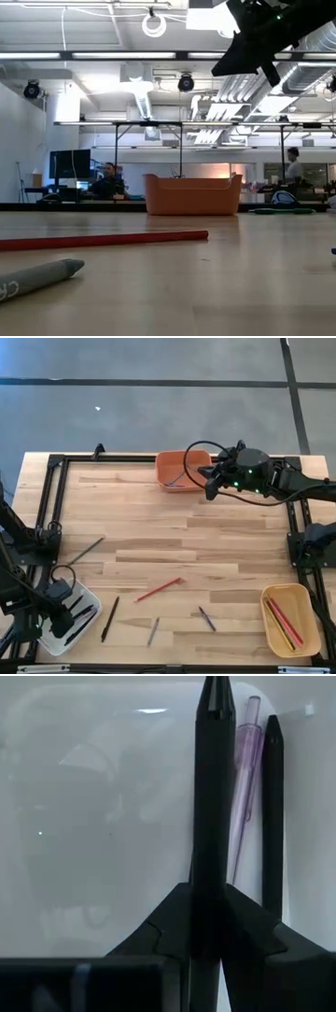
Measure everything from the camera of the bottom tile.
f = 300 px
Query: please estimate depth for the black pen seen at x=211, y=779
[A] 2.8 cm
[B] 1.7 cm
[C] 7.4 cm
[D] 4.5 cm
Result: [C]
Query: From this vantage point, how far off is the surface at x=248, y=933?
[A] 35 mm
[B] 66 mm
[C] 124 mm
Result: [B]
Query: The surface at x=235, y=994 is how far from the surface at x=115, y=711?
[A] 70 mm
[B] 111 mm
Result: [B]
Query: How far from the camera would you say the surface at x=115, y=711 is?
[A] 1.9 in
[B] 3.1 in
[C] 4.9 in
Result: [C]
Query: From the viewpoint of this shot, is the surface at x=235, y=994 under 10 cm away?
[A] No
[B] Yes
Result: [B]
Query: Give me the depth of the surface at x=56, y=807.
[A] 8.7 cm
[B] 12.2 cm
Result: [B]
